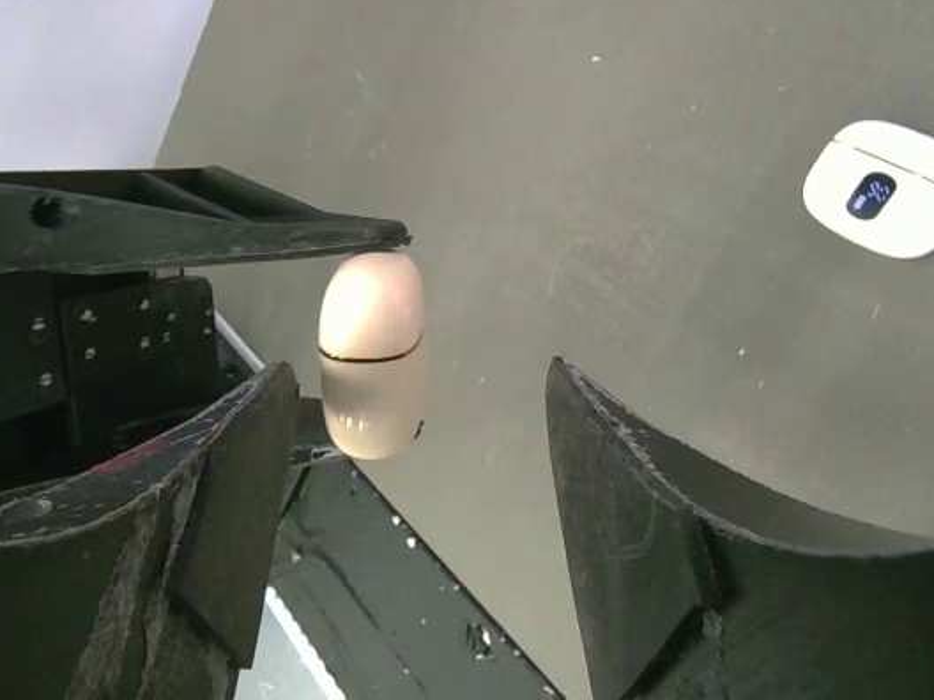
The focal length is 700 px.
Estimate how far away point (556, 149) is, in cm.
37.8
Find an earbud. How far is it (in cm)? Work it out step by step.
Pixel: (370, 333)
Endpoints: (372, 253), (372, 458)
Size in the image = 458 - 253 = 205 px
Physical size: about 4.8 cm
Depth = focal length * physical size / size in the image = 700 * 4.8 / 205 = 16.4 cm
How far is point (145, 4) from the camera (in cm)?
64.1
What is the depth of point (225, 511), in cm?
9.6
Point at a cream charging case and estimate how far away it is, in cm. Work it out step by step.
Pixel: (892, 188)
Endpoints: (861, 246), (917, 133)
Size in the image = sqrt((917 - 861)^2 + (246 - 133)^2) = 126 px
Physical size: about 4.5 cm
Depth = focal length * physical size / size in the image = 700 * 4.5 / 126 = 25.0 cm
